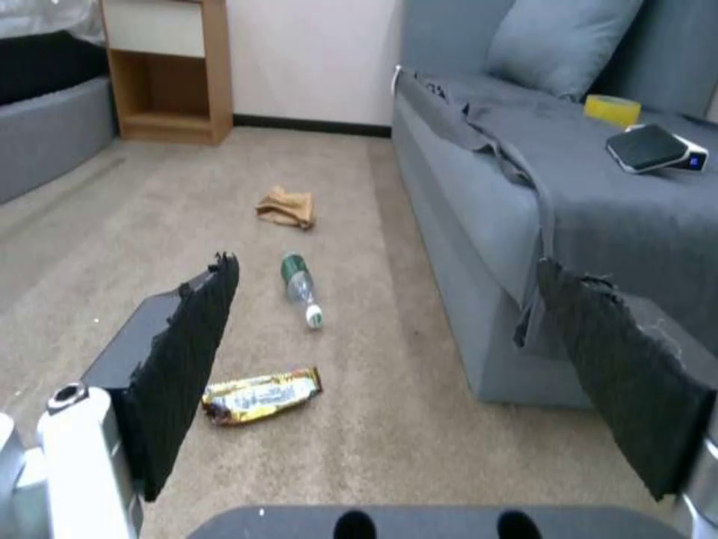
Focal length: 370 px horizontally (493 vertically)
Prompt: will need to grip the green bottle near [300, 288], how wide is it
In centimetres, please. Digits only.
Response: 5.9

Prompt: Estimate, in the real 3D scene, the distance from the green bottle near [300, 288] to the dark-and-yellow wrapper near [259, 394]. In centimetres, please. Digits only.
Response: 22.4

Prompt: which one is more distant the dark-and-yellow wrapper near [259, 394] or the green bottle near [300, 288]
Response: green bottle

